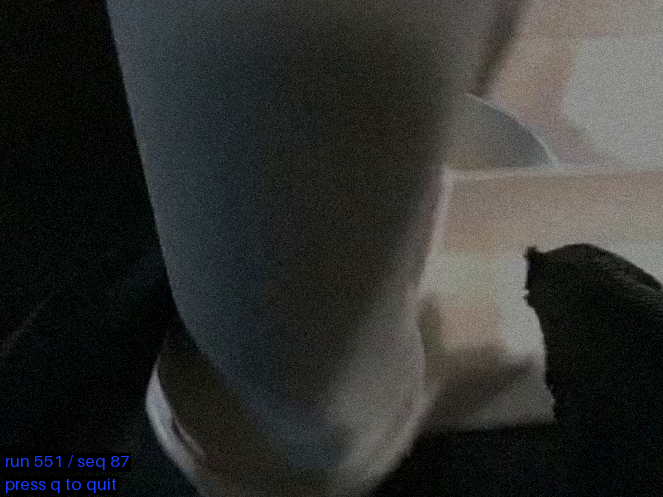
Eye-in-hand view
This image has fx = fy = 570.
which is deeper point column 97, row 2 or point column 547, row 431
Point column 97, row 2 is the farther one.

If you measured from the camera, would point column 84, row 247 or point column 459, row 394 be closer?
Point column 459, row 394 is closer to the camera.

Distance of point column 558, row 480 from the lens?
I'd say 0.152 m.

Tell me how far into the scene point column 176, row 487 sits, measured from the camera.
It's roughly 0.147 m from the lens.

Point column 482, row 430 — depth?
Estimated at 0.160 m.

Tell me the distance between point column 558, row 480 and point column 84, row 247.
~0.160 m

